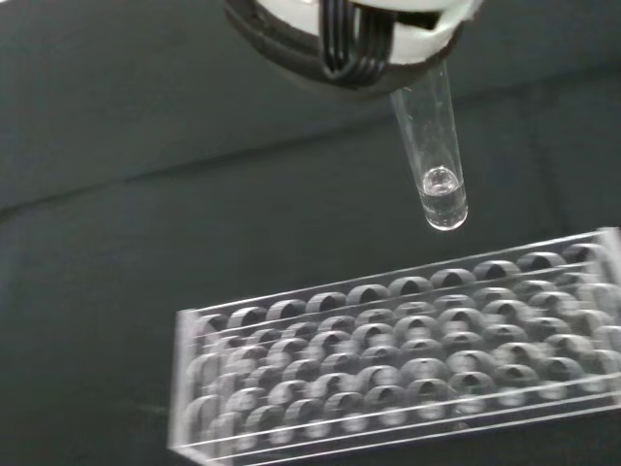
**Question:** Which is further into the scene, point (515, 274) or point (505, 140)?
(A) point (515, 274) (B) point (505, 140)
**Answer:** B

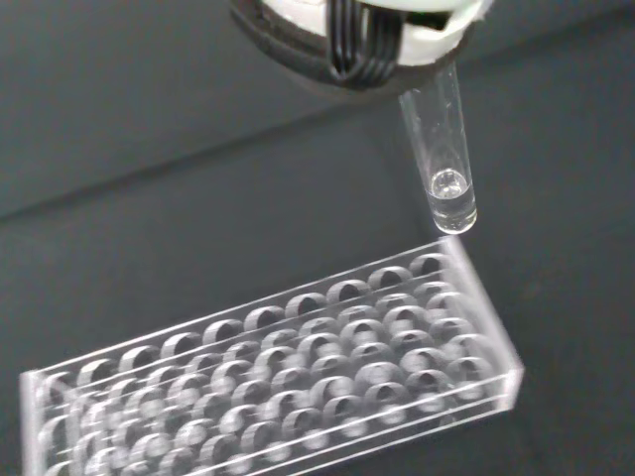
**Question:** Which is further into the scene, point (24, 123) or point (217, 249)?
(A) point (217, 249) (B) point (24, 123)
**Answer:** B

